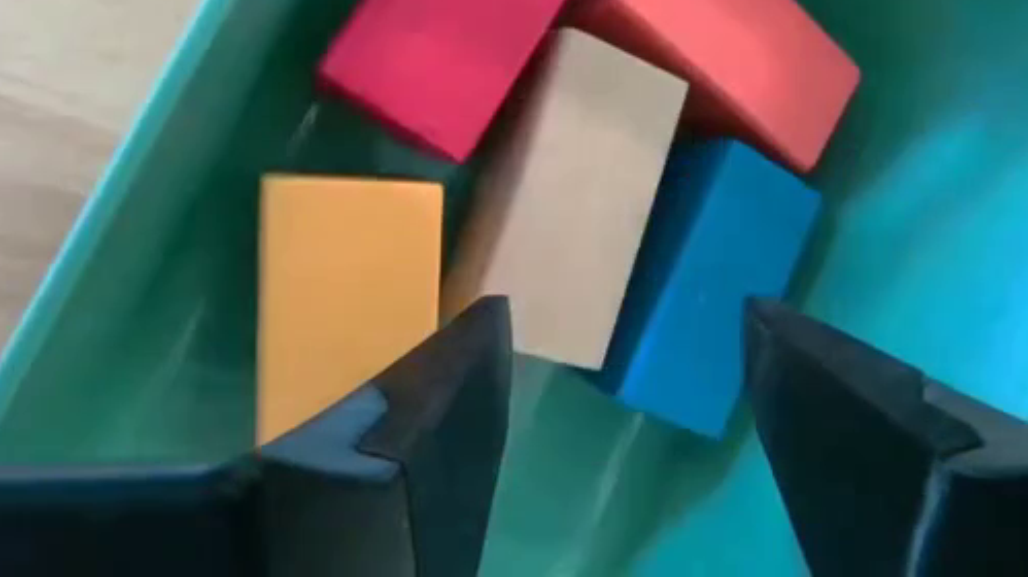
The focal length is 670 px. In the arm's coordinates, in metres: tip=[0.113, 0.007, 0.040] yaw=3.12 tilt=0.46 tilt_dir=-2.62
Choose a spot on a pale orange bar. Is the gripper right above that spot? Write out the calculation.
Pale orange bar: at (349, 229)
Spot straight below the gripper: (577, 288)
Error right in the picture ≈ -0.042 m
Error up in the picture ≈ 0.014 m
Picture right, in the arm's axes = (cos(yaw), sin(yaw)) = (cos(3.12), sin(3.12)) = (-1.000, 0.022)
Picture up, in the arm's axes = (-sin(yaw), cos(yaw)) = (-0.022, -1.000)
Move = error right × picture right + error up × picture up = -0.042 × (-1.000, 0.022) + 0.014 × (-0.022, -1.000) = (0.042, -0.015) m
New position = tip + move = (0.113, 0.007) + (0.042, -0.015) = (0.155, -0.008) m
Length of the move = √(0.042² + (-0.015)²) = 0.045 m
Lined up (within 0.02 m)? 0.045 ≥ 0.02, so no
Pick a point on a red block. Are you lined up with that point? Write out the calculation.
Red block: at (431, 48)
Spot straight below the gripper: (577, 288)
Error right in the picture ≈ -0.028 m
Error up in the picture ≈ 0.044 m
Picture right, in the arm's axes = (cos(yaw), sin(yaw)) = (cos(3.12), sin(3.12)) = (-1.000, 0.022)
Picture up, in the arm's axes = (-sin(yaw), cos(yaw)) = (-0.022, -1.000)
Move = error right × picture right + error up × picture up = -0.028 × (-1.000, 0.022) + 0.044 × (-0.022, -1.000) = (0.027, -0.045) m
New position = tip + move = (0.113, 0.007) + (0.027, -0.045) = (0.140, -0.038) m
Length of the move = √(0.027² + (-0.045)²) = 0.052 m
Lined up (within 0.02 m)? 0.052 ≥ 0.02, so no
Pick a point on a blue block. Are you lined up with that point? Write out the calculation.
Blue block: at (734, 205)
Spot straight below the gripper: (577, 288)
Error right in the picture ≈ 0.038 m
Error up in the picture ≈ 0.014 m
Picture right, in the arm's axes = (cos(yaw), sin(yaw)) = (cos(3.12), sin(3.12)) = (-1.000, 0.022)
Picture up, in the arm's axes = (-sin(yaw), cos(yaw)) = (-0.022, -1.000)
Move = error right × picture right + error up × picture up = 0.038 × (-1.000, 0.022) + 0.014 × (-0.022, -1.000) = (-0.038, -0.013) m
New position = tip + move = (0.113, 0.007) + (-0.038, -0.013) = (0.075, -0.006) m
Length of the move = √((-0.038)² + (-0.013)²) = 0.040 m
Lined up (within 0.02 m)? 0.040 ≥ 0.02, so no
